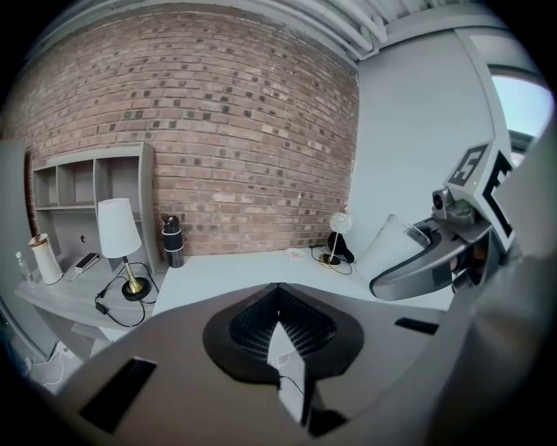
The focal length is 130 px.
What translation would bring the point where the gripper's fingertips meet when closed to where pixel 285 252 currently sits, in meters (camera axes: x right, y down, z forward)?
(0.049, 0.157, 0.776)

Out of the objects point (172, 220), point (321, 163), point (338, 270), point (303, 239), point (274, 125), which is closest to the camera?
point (172, 220)

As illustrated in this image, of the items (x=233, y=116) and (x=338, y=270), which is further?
(x=338, y=270)

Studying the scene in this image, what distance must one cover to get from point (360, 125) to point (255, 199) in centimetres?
112.1

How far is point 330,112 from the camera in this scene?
757mm

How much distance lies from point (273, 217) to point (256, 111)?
0.618 meters

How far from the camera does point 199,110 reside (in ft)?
1.526

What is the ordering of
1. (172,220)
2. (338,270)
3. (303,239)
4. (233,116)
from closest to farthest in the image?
(172,220) < (233,116) < (338,270) < (303,239)

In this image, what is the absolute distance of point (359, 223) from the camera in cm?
96.4

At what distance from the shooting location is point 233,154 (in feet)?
1.999

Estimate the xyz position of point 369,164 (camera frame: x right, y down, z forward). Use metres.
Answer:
(0.733, -0.460, 0.872)

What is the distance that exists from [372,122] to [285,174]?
2.973ft

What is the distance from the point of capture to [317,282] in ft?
2.047

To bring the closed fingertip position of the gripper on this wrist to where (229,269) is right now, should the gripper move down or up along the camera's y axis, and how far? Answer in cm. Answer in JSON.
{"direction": "down", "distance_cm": 19.1}

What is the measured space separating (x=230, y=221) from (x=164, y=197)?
1.192 feet

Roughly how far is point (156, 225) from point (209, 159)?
0.435m

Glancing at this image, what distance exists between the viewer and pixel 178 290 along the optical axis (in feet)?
1.363

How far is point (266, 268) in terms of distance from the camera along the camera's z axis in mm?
687

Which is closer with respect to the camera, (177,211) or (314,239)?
(177,211)

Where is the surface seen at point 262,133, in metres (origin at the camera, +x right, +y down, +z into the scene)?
(-0.083, -0.480, 0.634)

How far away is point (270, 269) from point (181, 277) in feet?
1.442

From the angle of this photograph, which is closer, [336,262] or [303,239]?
[336,262]

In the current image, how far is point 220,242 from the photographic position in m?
0.715

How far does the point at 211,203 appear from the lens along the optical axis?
634 mm

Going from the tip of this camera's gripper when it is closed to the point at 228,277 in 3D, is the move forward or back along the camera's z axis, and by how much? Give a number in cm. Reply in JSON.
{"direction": "forward", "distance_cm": 45.8}

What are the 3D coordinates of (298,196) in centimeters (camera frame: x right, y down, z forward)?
(14.1, -16.7, 85.0)

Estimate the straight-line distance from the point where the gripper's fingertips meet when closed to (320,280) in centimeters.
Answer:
63.7
